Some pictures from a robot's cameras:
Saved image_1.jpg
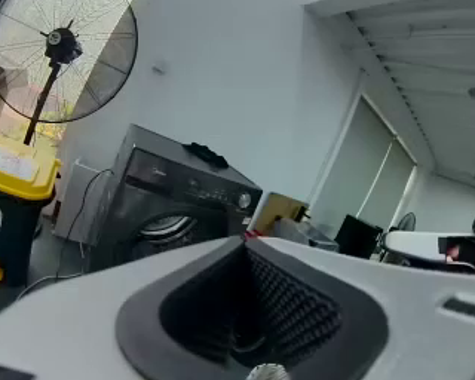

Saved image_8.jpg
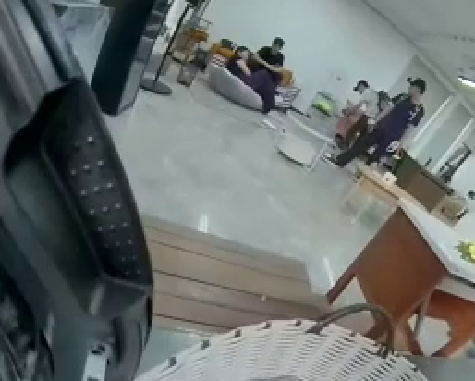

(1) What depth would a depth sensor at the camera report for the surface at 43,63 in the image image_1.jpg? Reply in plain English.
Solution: That's 0.79 metres.
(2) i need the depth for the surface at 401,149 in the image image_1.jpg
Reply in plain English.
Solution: Maybe 3.76 metres.
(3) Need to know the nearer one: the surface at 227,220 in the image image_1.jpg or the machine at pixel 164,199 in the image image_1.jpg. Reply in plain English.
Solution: The closer one is the machine at pixel 164,199 in the image image_1.jpg.
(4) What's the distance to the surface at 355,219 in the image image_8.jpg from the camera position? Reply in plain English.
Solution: Roughly 2.65 metres from the viewpoint.
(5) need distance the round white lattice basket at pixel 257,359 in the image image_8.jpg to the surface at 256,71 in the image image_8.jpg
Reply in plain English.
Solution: Somewhere around 4.83 metres.
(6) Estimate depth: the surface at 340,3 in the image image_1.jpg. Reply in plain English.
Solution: That's 1.27 metres.
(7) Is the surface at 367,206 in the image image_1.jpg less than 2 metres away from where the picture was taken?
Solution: No.
